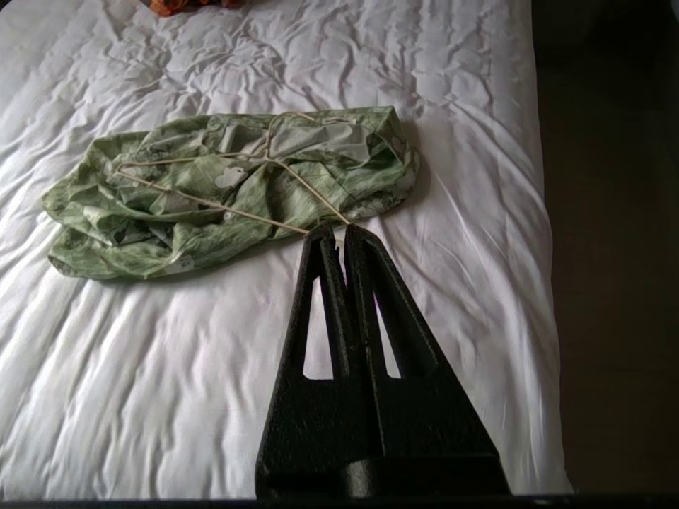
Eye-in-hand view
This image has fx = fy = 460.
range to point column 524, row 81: 34.4 inches
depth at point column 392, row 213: 26.6 inches
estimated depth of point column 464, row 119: 31.0 inches
